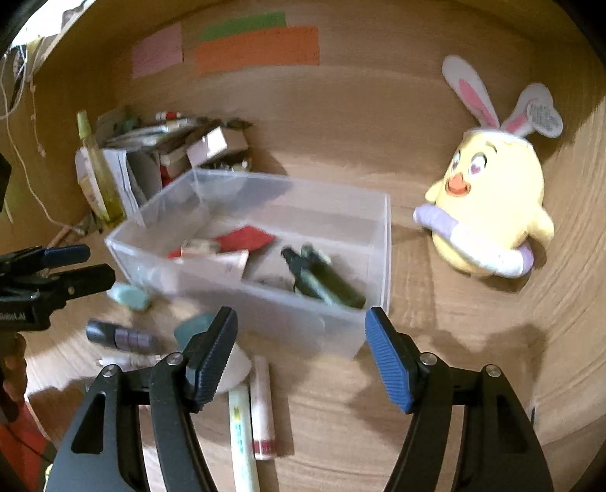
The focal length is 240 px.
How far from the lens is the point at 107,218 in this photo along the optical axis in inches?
12.21

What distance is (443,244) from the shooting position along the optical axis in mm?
235

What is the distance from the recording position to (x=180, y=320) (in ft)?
0.676

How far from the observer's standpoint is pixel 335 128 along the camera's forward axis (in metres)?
0.320

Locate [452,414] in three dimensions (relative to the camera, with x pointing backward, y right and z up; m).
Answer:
(-0.132, 0.127, -0.139)

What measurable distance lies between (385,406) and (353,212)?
203 mm

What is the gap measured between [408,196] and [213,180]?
29.4cm

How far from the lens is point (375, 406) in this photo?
0.490 ft

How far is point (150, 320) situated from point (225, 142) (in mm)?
250

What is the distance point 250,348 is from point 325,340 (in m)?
0.069

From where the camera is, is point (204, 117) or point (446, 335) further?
point (204, 117)

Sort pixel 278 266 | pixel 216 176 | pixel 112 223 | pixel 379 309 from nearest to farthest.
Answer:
pixel 379 309 → pixel 278 266 → pixel 216 176 → pixel 112 223

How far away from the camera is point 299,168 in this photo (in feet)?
1.232

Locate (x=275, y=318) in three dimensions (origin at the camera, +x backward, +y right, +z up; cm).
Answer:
(-16.7, -2.0, -5.3)

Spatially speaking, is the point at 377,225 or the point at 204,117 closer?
the point at 377,225

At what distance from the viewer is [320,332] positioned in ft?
0.530

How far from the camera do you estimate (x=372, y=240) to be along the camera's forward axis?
28.3 cm

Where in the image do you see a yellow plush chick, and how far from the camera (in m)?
[489,212], 0.179 m
